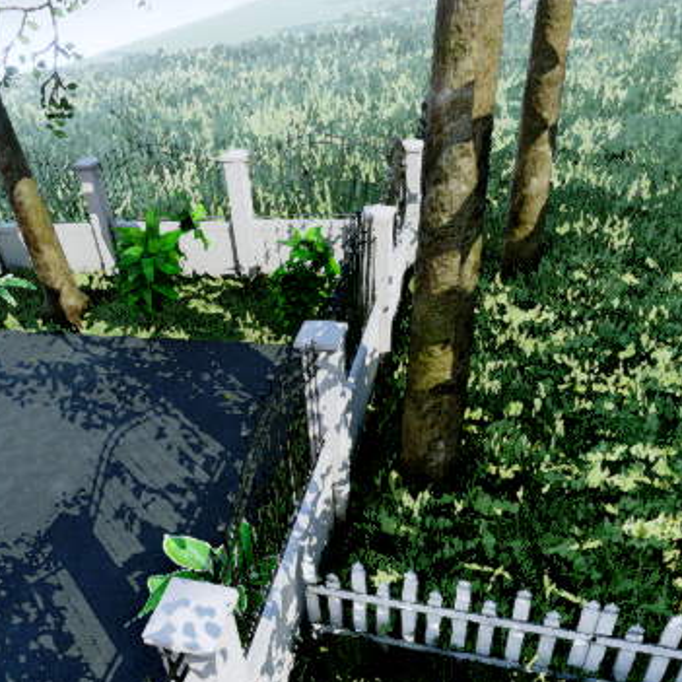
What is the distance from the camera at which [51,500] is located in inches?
306

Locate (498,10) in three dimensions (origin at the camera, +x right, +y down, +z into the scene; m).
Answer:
(1.17, -2.54, 5.57)

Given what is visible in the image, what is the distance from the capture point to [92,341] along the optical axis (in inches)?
458

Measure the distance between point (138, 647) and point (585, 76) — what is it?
81.2ft

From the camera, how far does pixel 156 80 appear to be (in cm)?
3637

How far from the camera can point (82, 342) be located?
11581 millimetres

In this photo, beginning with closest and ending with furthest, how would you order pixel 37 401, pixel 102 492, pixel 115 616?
pixel 115 616, pixel 102 492, pixel 37 401

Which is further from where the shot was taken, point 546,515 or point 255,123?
point 255,123

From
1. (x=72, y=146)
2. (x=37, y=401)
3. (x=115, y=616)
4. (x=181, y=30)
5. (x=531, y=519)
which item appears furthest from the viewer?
(x=181, y=30)

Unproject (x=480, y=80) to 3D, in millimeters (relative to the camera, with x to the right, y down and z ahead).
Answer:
(1092, -2086, 5718)

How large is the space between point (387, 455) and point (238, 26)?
69156 millimetres

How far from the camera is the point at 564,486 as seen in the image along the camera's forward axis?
7.24 meters

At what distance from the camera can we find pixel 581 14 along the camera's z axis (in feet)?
124

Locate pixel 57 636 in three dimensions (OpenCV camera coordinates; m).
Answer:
(-3.03, 3.16, 5.93)

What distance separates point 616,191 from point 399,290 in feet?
20.4

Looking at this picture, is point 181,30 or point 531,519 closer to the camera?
point 531,519

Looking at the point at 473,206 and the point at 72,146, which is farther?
the point at 72,146

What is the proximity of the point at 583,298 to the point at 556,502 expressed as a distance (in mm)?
4844

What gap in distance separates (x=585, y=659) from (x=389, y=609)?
1.64 metres

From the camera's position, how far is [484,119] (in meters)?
5.88

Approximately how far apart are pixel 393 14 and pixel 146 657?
2062 inches

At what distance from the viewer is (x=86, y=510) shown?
7.59 m

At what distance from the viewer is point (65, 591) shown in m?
6.44
